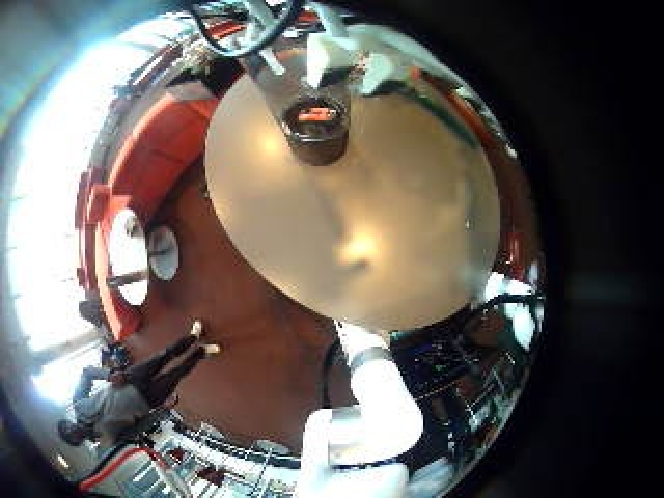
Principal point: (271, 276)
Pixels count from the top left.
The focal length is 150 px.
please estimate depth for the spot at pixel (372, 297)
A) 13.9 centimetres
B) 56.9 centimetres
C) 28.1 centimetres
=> C
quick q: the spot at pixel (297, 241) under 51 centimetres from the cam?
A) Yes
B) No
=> A
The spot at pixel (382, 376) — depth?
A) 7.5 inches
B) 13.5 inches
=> A
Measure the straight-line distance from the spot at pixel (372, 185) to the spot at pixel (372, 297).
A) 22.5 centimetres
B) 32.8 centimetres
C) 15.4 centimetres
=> A
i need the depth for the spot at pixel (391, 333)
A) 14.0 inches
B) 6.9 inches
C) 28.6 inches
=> A
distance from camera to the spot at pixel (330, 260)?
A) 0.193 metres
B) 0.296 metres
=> B
